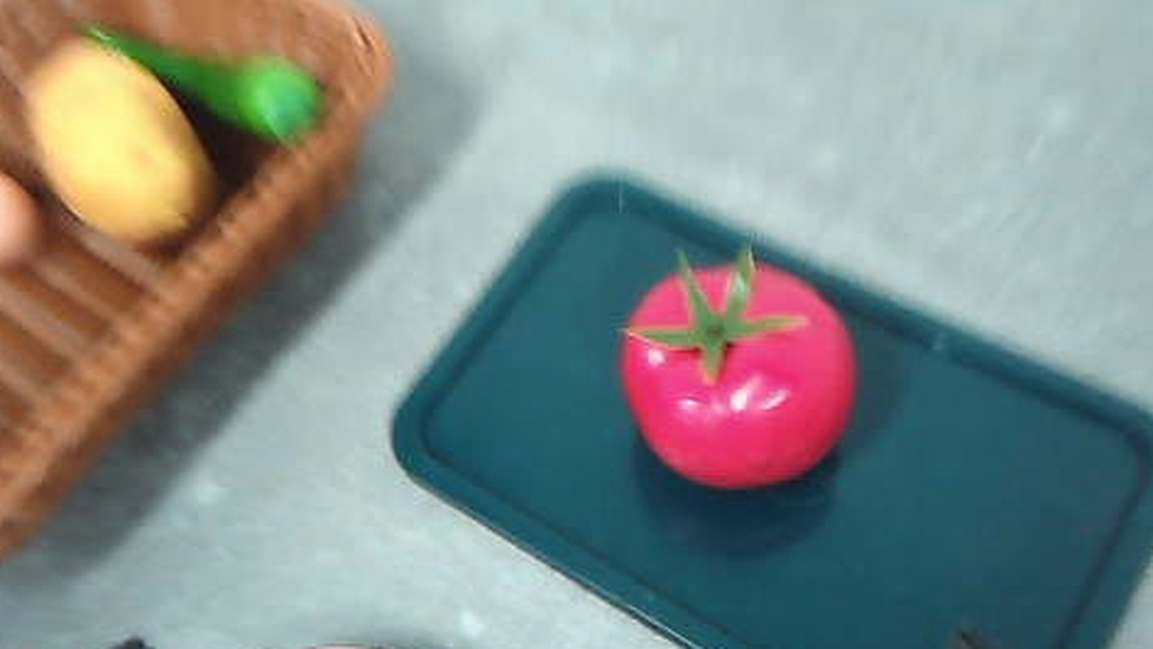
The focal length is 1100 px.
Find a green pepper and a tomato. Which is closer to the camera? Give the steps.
Green pepper: at (253, 91), depth ≈ 43.6 cm
Tomato: at (735, 375), depth ≈ 36.2 cm
Depths: 36.2 < 43.6
Closer to the camera: tomato
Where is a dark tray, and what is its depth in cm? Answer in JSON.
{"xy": [924, 559], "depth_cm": 39.4}
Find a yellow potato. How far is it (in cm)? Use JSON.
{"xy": [116, 138], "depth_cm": 44.5}
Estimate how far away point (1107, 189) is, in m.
0.457
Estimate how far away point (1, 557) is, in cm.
44.2
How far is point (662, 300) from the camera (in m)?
0.391
